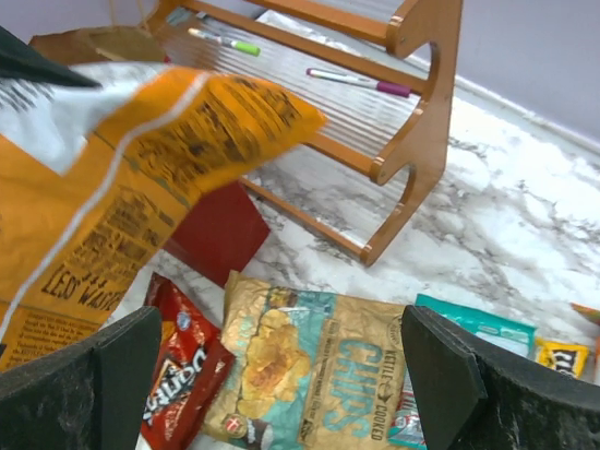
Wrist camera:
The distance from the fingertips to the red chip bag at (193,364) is 17 inches.
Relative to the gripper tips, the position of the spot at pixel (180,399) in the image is lower.
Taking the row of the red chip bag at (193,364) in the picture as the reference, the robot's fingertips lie above it.
